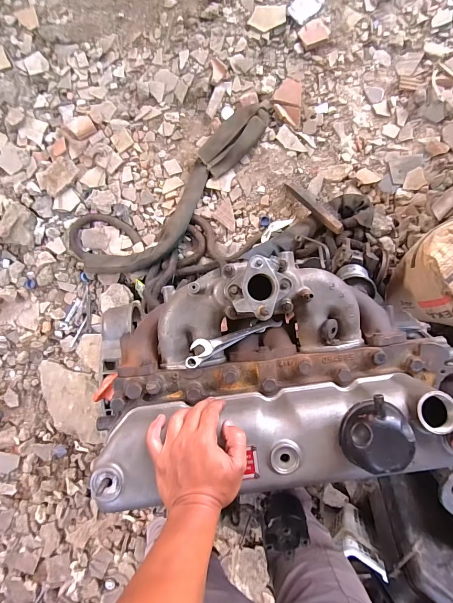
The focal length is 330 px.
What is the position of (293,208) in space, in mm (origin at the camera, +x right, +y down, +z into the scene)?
(211, -288, 1033)

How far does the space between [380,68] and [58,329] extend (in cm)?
131.2

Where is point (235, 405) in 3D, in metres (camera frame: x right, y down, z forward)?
(0.012, 0.141, 0.445)

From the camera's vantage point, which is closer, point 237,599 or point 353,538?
point 237,599

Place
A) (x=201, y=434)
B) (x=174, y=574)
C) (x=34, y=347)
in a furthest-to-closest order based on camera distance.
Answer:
(x=34, y=347), (x=201, y=434), (x=174, y=574)

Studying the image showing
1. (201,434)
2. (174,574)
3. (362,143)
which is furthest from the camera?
(362,143)

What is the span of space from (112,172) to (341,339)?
924mm

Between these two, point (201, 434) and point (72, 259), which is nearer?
point (201, 434)

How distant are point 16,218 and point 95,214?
26.0 centimetres

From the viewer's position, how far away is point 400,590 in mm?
658

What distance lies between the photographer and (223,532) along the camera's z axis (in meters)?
1.095

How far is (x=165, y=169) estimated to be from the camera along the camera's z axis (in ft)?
3.554

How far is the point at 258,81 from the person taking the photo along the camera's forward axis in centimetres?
103.8

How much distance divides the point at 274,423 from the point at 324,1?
4.109 ft

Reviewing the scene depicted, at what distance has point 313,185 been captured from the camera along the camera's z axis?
1029 millimetres

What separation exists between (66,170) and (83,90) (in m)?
0.267

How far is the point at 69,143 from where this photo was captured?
43.36 inches

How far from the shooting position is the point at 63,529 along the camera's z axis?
43.89 inches

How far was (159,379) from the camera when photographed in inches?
19.04

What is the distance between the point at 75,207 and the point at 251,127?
61.5 cm

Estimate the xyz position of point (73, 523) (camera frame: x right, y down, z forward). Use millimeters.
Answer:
(-511, 745, 1116)

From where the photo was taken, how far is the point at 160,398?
19.42 inches

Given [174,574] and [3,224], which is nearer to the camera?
[174,574]
